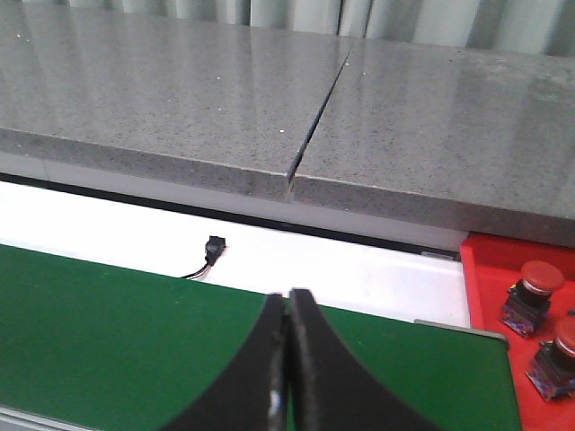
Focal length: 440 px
Prompt: Work out how far the surface at (446, 51) is from the camera's viewpoint. I need it in millimetres.
Response: 934

Prompt: How far off is the surface at (525, 170) from whoever took this picture, in millimetres?
Response: 552

Prompt: distance camera the surface at (299, 254)
I need it in millimetres.
Response: 553

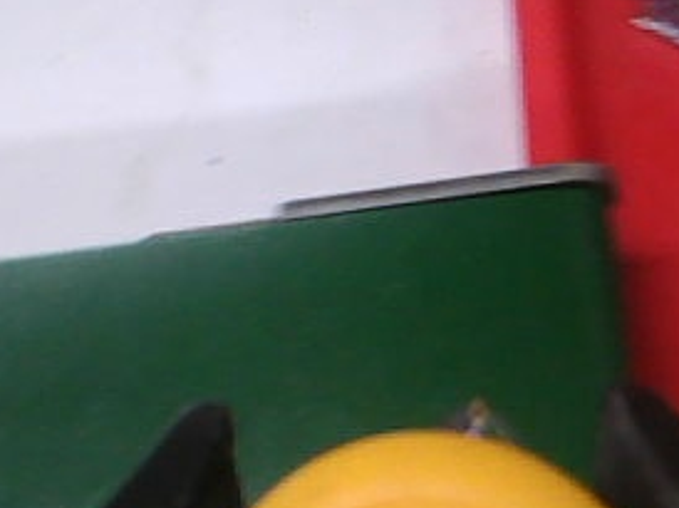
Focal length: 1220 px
Prompt: Work out how far the surface at (447, 184) is from the camera's viewpoint. I need it in millimetres.
Response: 286

Prompt: How far off is the surface at (6, 219) from whoever took this picture, in millimetres?
Response: 381

Prompt: distance camera the surface at (219, 201)
I need it in millimetres.
Response: 373

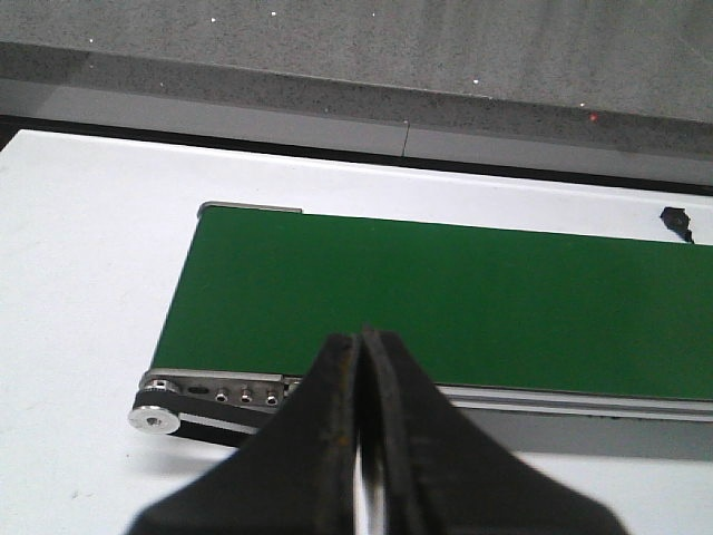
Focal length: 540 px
Prompt: Work out how far the surface at (426, 156) is from the camera's viewpoint. I need it in millimetres.
Response: 613

Prompt: How far off is the surface at (452, 466) from whoever took this picture, in millimetres?
Response: 69

Prompt: distance camera the surface at (491, 406)
I need it in millimetres.
Response: 337

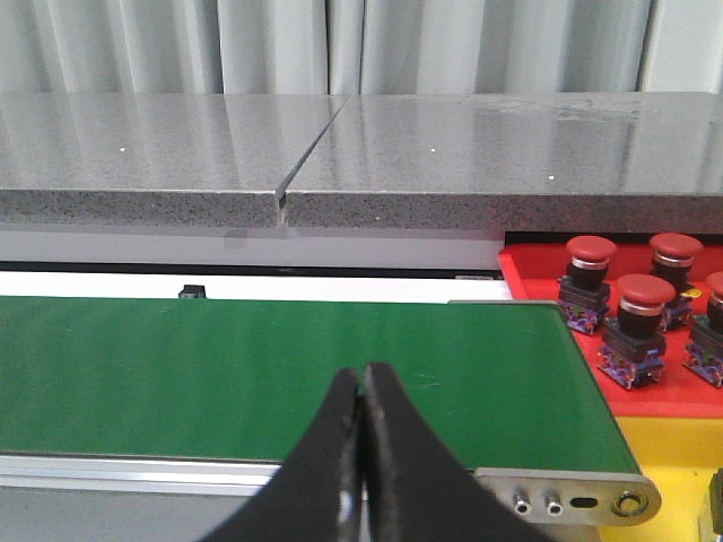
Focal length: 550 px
Prompt: Work out how far the surface at (602, 77) is from the camera's viewpoint. I need it in millimetres.
Response: 1073

Prompt: How far off is the surface at (671, 31) from whoever took this picture, in millimetres?
Response: 993

Prompt: distance camera the surface at (340, 206)
I need it in millimetres.
Response: 536

